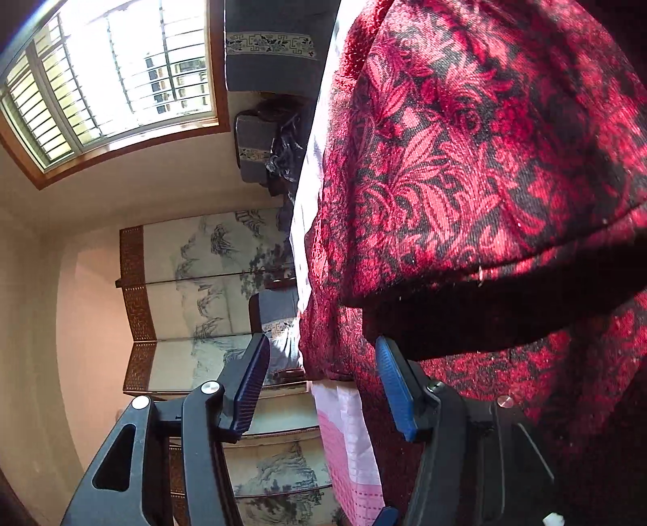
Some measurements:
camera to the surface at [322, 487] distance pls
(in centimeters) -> The surface at [322, 487] sits about 146.3 centimeters away.
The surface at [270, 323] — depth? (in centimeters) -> Estimated at 147.3 centimeters.
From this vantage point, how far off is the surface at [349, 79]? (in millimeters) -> Maybe 122 millimeters.
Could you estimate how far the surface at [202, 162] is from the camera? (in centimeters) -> The surface at [202, 162] sits about 139.0 centimeters away.
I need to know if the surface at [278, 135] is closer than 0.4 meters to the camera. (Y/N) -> N.
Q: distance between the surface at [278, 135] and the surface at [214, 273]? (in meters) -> My estimate is 1.239 meters.
